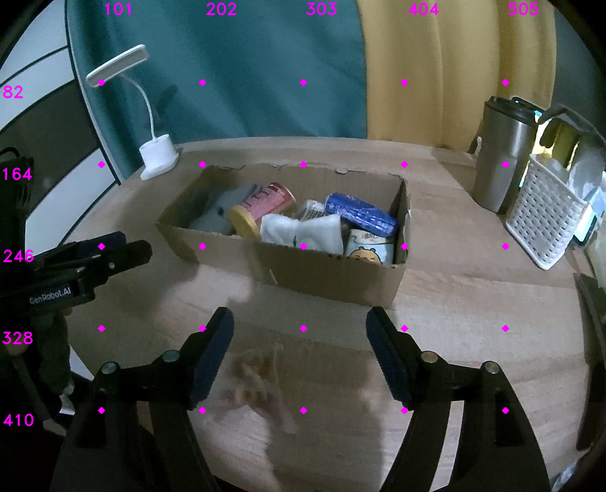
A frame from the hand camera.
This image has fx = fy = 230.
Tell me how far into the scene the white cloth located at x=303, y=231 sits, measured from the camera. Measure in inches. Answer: roughly 7.8 inches
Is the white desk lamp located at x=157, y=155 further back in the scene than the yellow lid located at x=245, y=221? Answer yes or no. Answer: yes
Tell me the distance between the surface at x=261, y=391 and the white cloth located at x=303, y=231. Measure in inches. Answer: roughly 5.5 inches
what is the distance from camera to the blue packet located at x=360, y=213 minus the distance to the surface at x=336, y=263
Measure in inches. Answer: roughly 1.9 inches
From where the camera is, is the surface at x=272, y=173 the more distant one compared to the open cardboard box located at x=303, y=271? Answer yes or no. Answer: yes
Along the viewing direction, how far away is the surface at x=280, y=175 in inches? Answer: roughly 10.7 inches
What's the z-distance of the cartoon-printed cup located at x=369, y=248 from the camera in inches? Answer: roughly 8.3 inches
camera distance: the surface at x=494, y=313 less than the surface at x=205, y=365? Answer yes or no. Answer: no
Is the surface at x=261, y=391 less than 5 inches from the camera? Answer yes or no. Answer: no
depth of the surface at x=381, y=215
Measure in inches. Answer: roughly 8.4 inches
